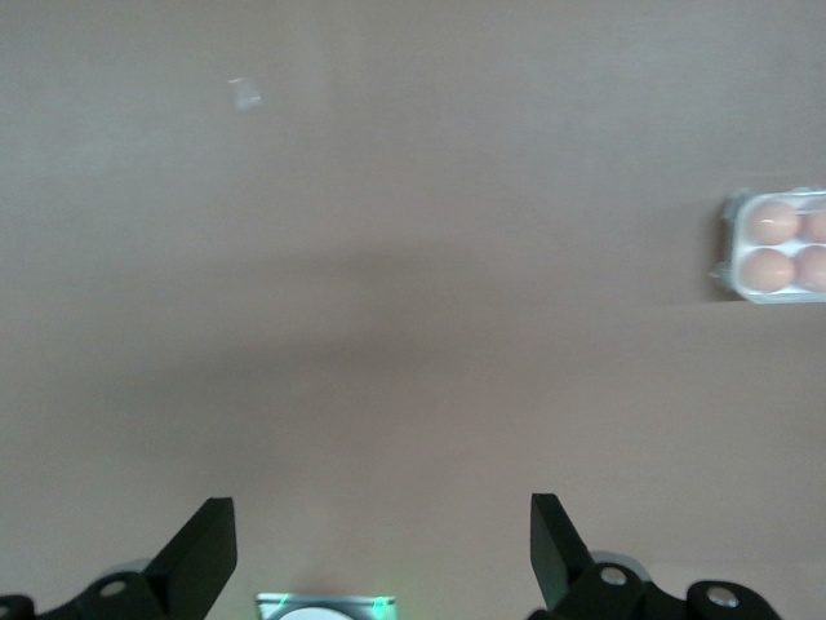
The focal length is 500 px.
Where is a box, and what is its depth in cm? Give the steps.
Position in the image: (778, 247)
Opposite edges: (767, 193), (767, 304)
Size in pixels = 304 - 193 = 111 px
Actual size ~ 10.8 cm
Distance from the camera = focal length * actual size / size in pixels = 500 * 10.8 / 111 = 48.6 cm
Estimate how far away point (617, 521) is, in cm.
60.3
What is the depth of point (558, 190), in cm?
50.3
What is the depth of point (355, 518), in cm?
63.9
